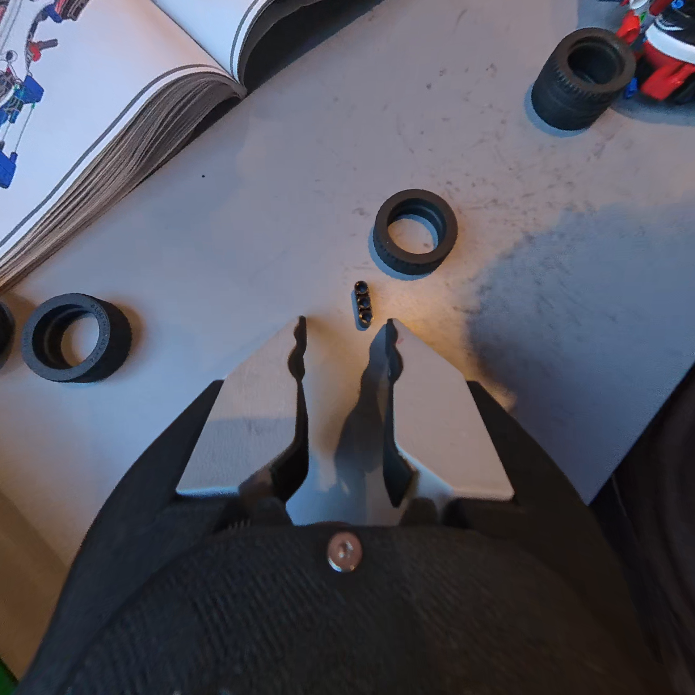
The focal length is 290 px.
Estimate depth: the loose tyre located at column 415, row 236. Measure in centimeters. 16.3 cm
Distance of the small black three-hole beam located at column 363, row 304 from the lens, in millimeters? 154 mm
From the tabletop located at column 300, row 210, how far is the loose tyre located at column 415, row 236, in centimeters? 6.7 cm
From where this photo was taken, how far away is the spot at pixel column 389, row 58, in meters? 0.180 m
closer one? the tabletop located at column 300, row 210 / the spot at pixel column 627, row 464 The tabletop located at column 300, row 210
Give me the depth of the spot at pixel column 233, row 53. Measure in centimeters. 15.6 cm
